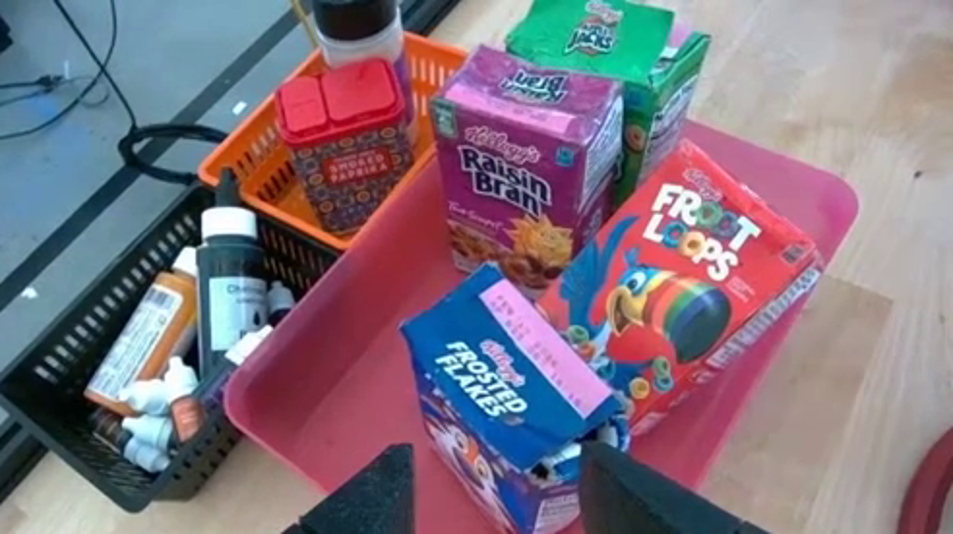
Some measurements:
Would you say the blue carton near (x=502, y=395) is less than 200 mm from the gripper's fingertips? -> yes
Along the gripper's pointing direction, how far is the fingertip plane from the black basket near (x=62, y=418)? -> approx. 188 mm
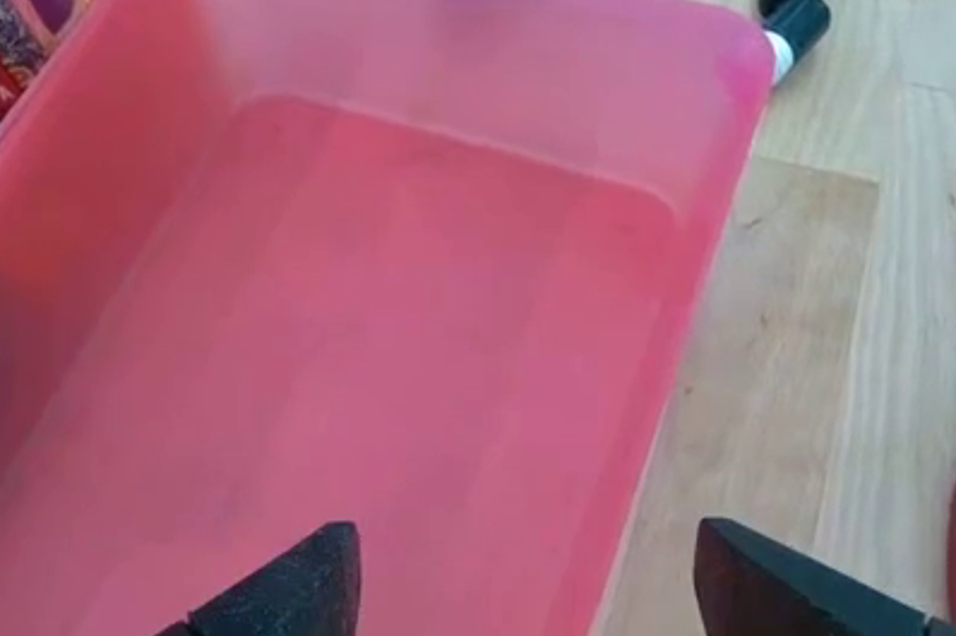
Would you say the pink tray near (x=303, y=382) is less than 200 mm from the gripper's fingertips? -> yes
